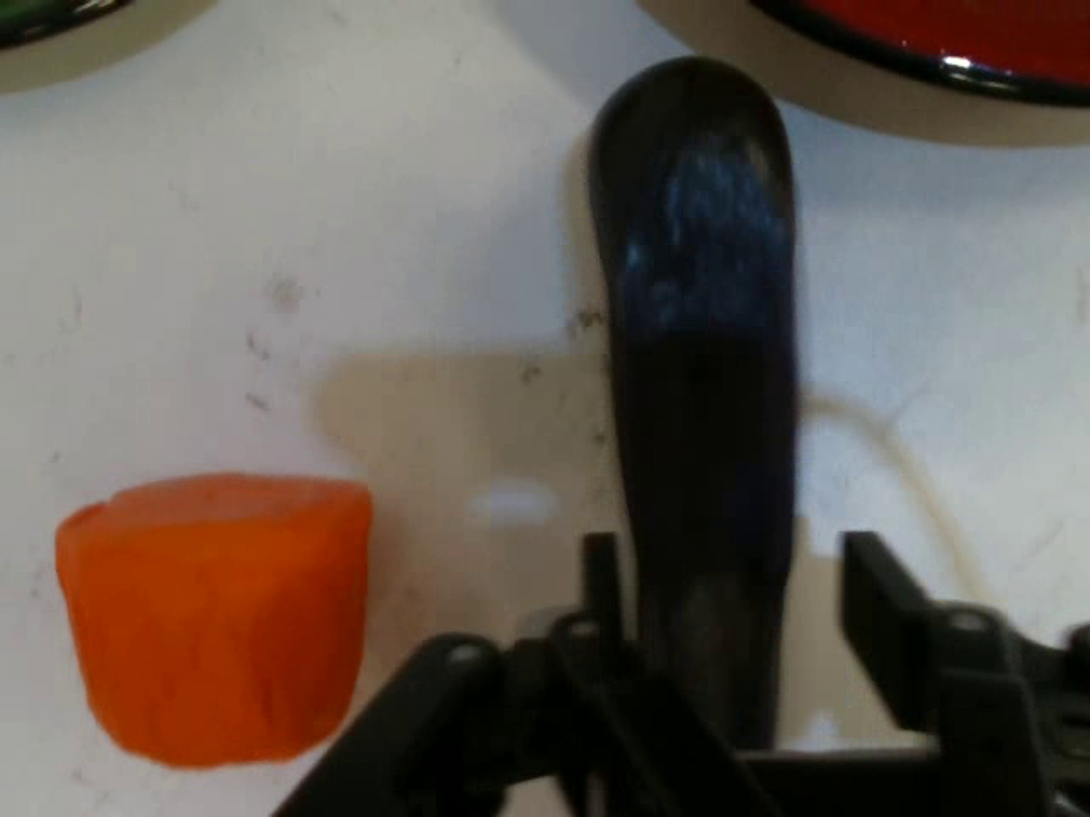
From where the picture was taken, the orange carrot chunk at x=218, y=618 is about 19 cm away.
The orange carrot chunk at x=218, y=618 is roughly 6 cm across.
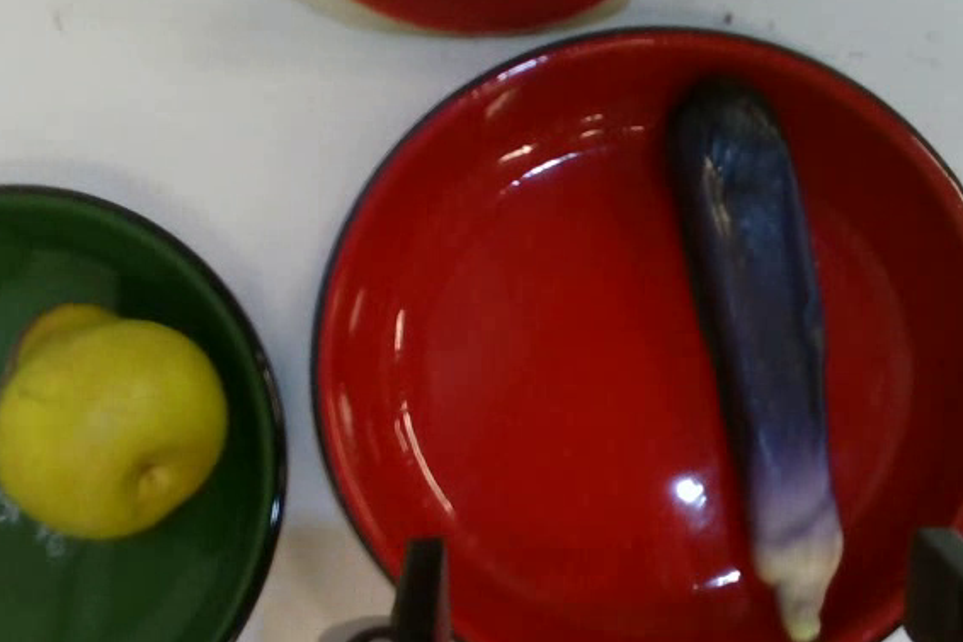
From where the picture was taken, the yellow fruit at x=104, y=428 is about 35 cm away.
The eggplant at x=761, y=334 is roughly 4 cm across.
